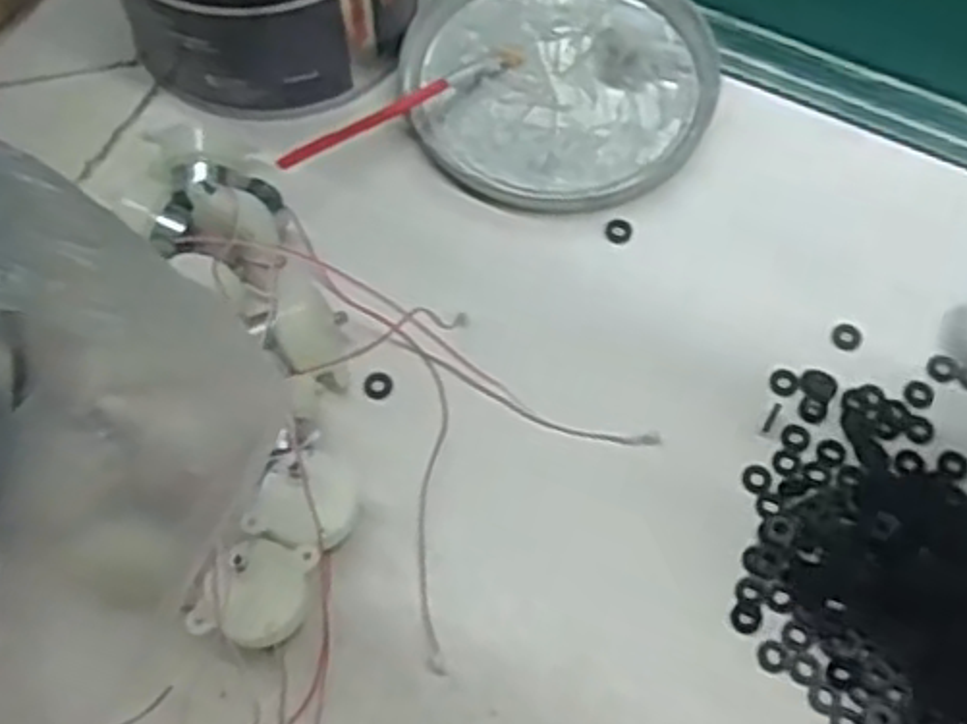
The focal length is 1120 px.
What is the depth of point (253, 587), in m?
0.346
